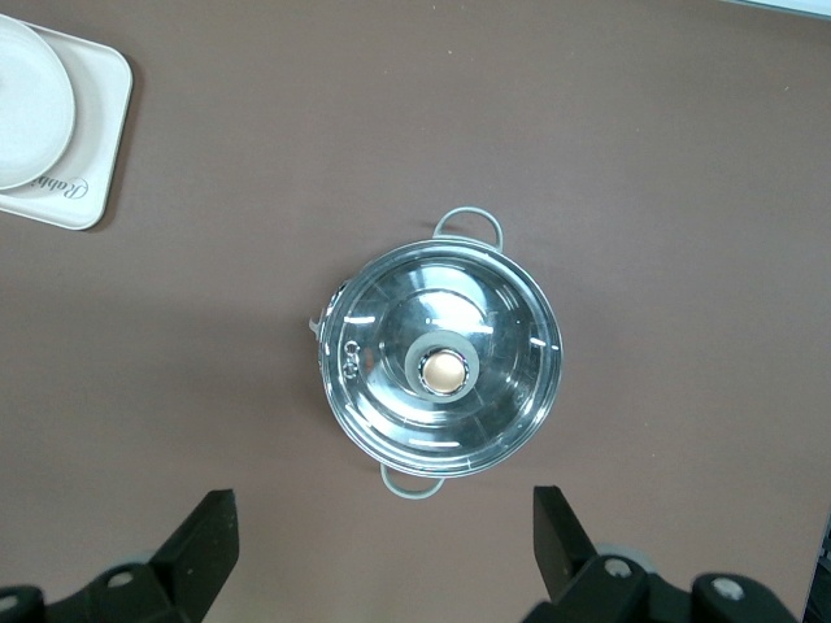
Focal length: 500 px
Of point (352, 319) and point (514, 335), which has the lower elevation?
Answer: point (514, 335)
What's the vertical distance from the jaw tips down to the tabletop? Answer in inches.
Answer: roughly 18.5 inches
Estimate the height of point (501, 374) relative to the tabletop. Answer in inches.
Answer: roughly 2.4 inches
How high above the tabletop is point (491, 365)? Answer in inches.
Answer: roughly 2.0 inches
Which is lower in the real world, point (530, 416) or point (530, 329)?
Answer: point (530, 329)
